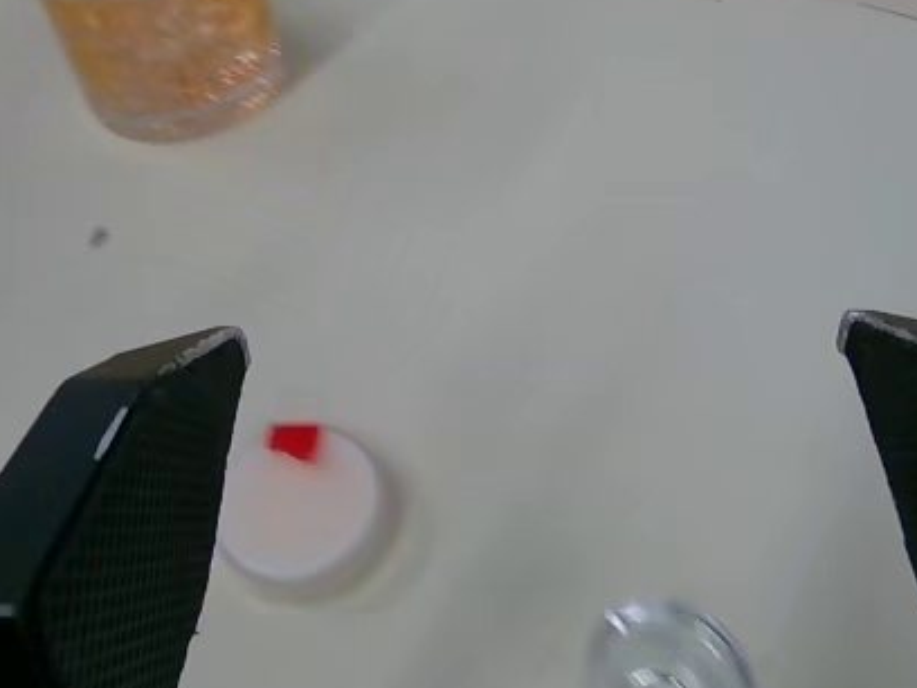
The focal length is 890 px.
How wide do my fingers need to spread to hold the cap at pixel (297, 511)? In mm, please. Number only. 34
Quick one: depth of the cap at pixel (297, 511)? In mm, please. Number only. 184
